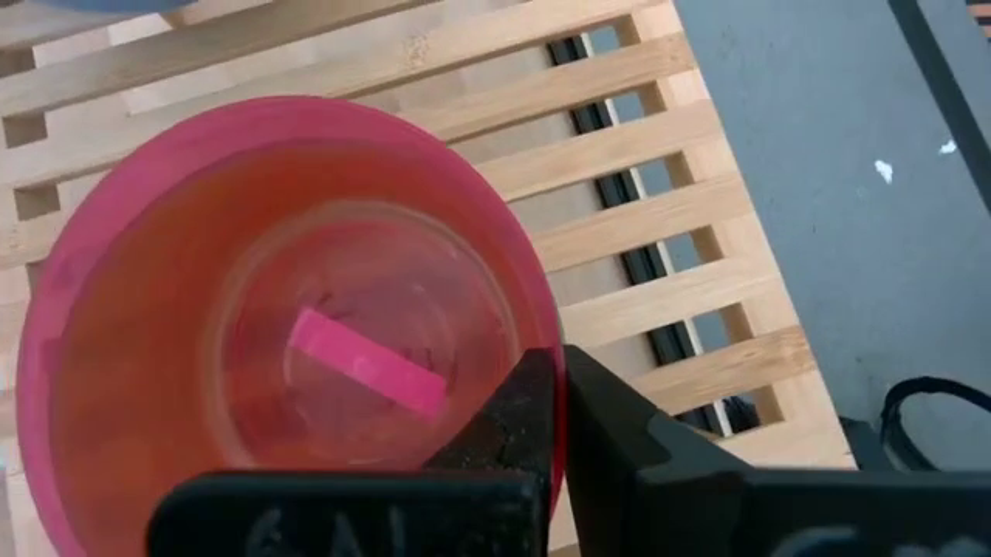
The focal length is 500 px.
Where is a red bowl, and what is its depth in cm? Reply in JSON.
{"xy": [294, 208], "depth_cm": 13.2}
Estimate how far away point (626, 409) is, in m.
0.07
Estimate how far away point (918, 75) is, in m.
1.23
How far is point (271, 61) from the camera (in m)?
0.18
